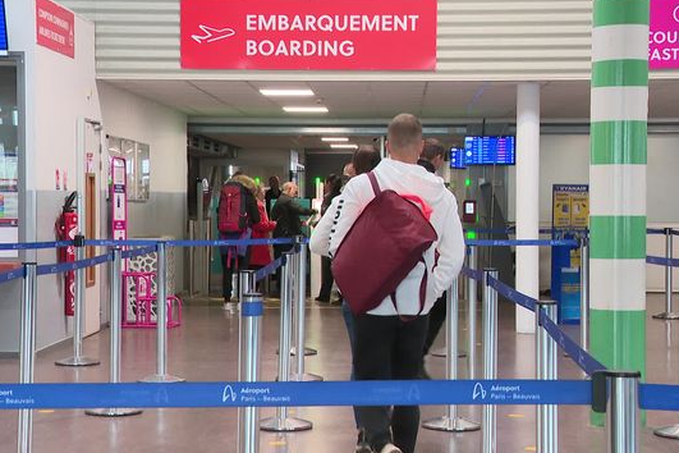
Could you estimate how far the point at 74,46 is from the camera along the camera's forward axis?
9819 millimetres

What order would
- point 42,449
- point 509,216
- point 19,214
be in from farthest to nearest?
point 509,216
point 19,214
point 42,449

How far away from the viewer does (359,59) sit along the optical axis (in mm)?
10409

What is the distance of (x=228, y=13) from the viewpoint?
10.3 m

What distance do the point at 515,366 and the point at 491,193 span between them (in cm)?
610

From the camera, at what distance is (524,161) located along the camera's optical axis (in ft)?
35.5

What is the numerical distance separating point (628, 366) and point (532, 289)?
472cm

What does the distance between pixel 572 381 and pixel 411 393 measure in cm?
45

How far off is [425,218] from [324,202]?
6.31m

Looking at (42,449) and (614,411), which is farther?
(42,449)

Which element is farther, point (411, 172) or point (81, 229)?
point (81, 229)

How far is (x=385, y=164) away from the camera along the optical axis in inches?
174

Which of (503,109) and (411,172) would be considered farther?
(503,109)

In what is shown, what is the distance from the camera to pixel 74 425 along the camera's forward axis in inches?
248

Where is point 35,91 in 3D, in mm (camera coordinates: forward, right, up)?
(8842, -2623, 1163)

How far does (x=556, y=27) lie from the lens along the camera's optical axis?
10.4m

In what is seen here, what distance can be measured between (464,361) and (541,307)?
5.08 m

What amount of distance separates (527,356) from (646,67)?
3.64 meters

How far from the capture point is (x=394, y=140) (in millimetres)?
4517

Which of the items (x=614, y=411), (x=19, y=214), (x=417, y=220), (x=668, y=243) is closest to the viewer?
(x=614, y=411)

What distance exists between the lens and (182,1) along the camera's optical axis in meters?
10.4

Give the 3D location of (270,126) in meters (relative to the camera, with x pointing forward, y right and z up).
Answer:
(15.02, -1.01, 1.47)

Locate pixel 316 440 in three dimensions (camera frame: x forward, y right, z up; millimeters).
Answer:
(5920, -133, -1235)
